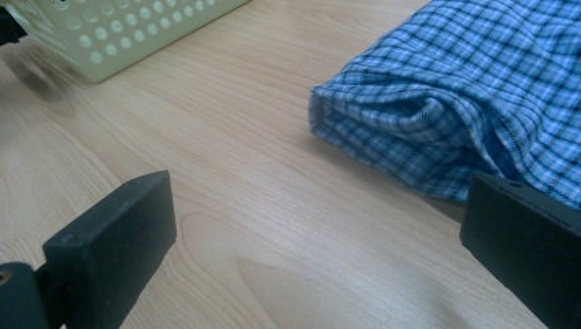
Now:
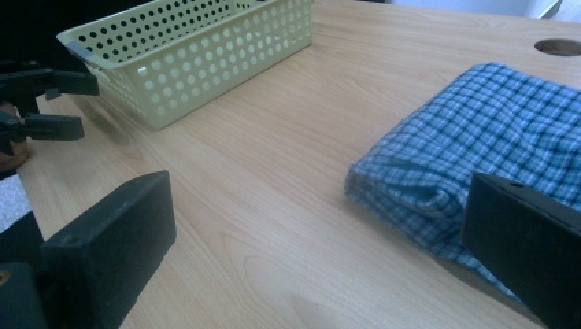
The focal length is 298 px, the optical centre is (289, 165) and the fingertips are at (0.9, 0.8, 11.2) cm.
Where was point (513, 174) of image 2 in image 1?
[524, 89]
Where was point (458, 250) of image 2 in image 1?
[456, 184]
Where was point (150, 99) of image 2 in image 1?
[78, 42]
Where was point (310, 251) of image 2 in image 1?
[265, 202]
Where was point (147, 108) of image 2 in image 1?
[77, 55]
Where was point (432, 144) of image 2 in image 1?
[419, 55]
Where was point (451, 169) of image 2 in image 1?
[444, 78]
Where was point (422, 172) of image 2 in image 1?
[406, 84]
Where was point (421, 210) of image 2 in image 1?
[405, 131]
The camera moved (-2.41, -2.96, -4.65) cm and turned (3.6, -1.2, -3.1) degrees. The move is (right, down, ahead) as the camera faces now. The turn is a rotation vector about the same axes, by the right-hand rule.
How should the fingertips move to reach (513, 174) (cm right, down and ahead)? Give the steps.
Same point in image 1: (524, 89)
Lens distortion: small
Corrected for the turn = (524, 89) rotated by (-3.6, 1.2, 3.1) degrees = (535, 120)
Shift in y = 120 - 174 = -54 px
Pixels from centre = 120 - 165 = -45 px
Depth = (focal length * move down - pixels from centre * move ahead) / shift = (298 * (-2.96) - (-45) * (-4.65)) / (-54) = (-882.08 - 209.25) / (-54) = -1091.33 / (-54) = 20.2 cm
Right of the camera = (x - centre x) * depth / focal length = (513 - 289) * 20.2 / 298 = 15.2 cm
Down from the camera = (y - centre y) * depth / focal length = (174 - 165) * 20.2 / 298 = 0.6 cm
Offset = (right, down, depth) - fingertips = (15.2, 0.6, 20.2) - (0.9, 0.8, 11.2) = (14.3, -0.2, 9.0) cm
Between the fingers? no
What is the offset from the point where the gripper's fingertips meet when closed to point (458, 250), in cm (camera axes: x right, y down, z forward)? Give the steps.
Same point in image 1: (456, 184)
Lens distortion: small
Corrected for the turn = (456, 184) rotated by (-3.6, 1.2, 3.1) degrees = (464, 213)
Shift in y = 213 - 250 = -37 px
Pixels from centre = 213 - 165 = 48 px
Depth = (focal length * move down - pixels from centre * move ahead) / shift = (298 * (-2.96) - 48 * (-4.65)) / (-37) = (-882.08 - (-223.2)) / (-37) = -658.88 / (-37) = 17.8 cm
Right of the camera = (x - centre x) * depth / focal length = (458 - 289) * 17.8 / 298 = 10.1 cm
Down from the camera = (y - centre y) * depth / focal length = (250 - 165) * 17.8 / 298 = 5.1 cm
Offset = (right, down, depth) - fingertips = (10.1, 5.1, 17.8) - (0.9, 0.8, 11.2) = (9.2, 4.3, 6.6) cm
Between the fingers? no
